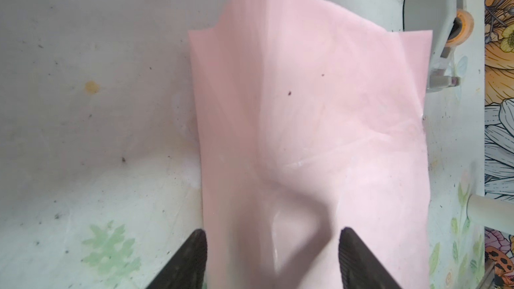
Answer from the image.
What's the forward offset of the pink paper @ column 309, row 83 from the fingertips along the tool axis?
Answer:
2.0 cm
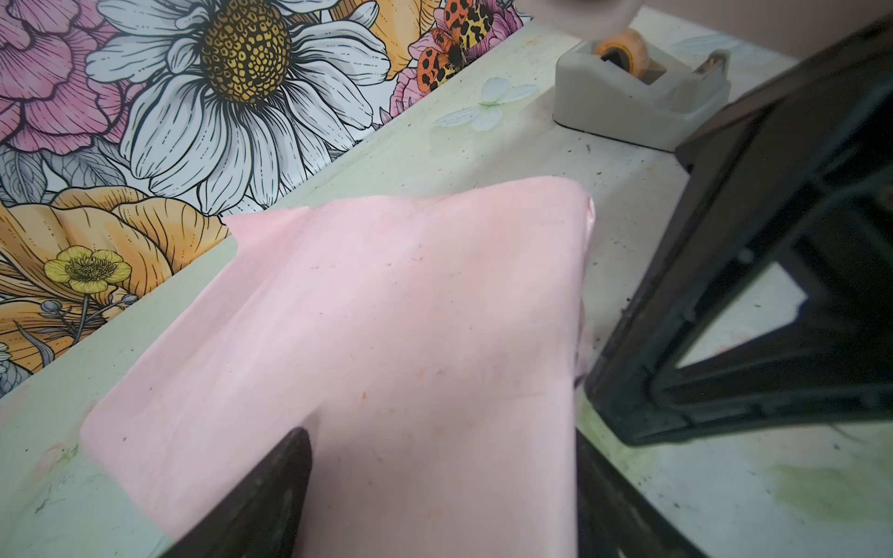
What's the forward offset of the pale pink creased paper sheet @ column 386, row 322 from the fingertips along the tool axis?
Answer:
3.4 cm
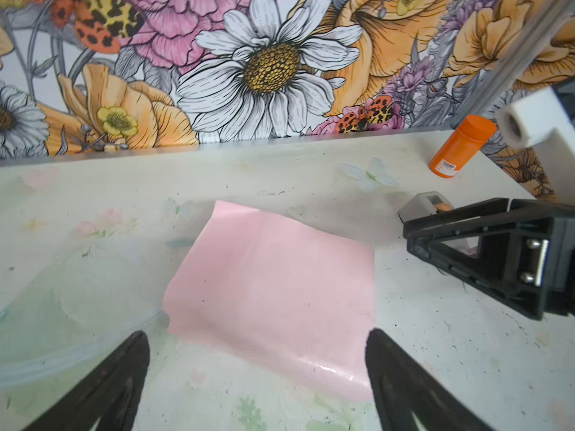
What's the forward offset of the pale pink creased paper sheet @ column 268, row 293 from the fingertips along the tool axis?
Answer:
11.5 cm
